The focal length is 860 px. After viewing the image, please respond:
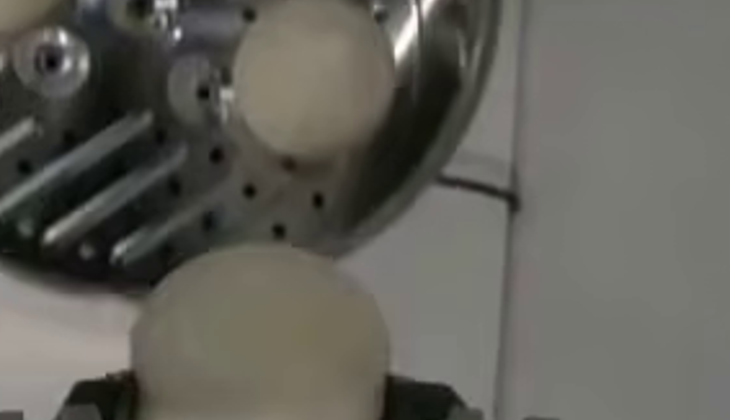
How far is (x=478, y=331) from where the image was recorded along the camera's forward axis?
1.873 feet

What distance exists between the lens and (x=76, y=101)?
0.374 meters

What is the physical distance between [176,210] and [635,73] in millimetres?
316

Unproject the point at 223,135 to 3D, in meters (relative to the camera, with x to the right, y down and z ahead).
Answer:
(-0.067, -0.035, 0.397)

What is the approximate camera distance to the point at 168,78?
39.2cm

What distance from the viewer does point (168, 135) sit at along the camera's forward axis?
388 mm

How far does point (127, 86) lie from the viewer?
385mm

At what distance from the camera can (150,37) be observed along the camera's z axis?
393mm

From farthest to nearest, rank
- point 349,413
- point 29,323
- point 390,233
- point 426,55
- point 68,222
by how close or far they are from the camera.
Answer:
1. point 390,233
2. point 426,55
3. point 68,222
4. point 29,323
5. point 349,413

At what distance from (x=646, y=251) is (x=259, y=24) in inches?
10.19

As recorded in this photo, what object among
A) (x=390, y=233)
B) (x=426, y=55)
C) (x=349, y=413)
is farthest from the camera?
(x=390, y=233)

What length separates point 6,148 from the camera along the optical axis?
0.359 meters

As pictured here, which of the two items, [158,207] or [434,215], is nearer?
[158,207]

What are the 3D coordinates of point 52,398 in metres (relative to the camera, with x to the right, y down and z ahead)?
(-0.179, 0.108, 0.470)

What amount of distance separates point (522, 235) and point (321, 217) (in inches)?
9.21

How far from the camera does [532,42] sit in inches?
24.98

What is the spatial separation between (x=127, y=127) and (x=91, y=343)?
0.387ft

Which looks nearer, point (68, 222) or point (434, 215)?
point (68, 222)

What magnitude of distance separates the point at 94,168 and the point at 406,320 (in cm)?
25.1

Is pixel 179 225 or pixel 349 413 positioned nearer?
pixel 349 413

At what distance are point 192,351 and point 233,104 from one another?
0.194 metres

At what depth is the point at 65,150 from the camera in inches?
14.52

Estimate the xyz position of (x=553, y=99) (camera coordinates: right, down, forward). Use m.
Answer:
(0.128, -0.078, 0.628)
